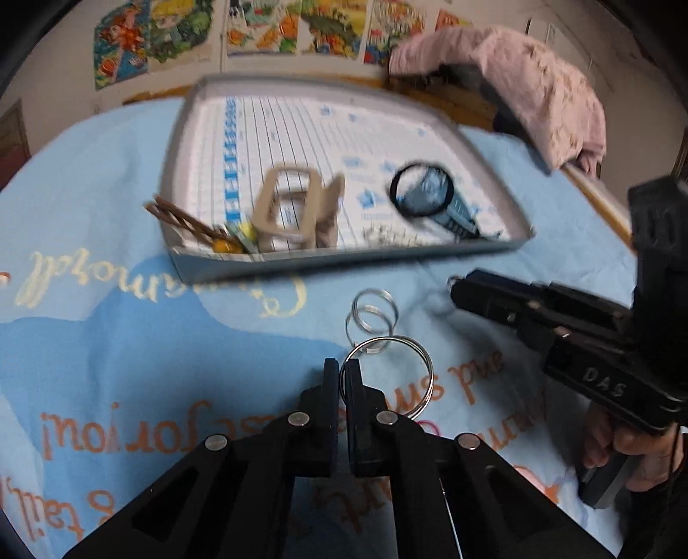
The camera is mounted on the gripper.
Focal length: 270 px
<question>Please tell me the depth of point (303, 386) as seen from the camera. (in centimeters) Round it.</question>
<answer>About 12 cm.</answer>
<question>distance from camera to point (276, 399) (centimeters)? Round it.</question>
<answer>The depth is 11 cm.</answer>
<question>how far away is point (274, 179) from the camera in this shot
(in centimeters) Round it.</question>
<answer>It's 15 cm away.</answer>
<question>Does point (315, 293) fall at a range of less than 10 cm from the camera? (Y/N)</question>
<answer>N</answer>
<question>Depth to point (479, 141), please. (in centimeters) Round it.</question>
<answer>38 cm or so.</answer>
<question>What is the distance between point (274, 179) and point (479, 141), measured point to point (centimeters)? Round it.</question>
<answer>Estimated: 43 cm.</answer>
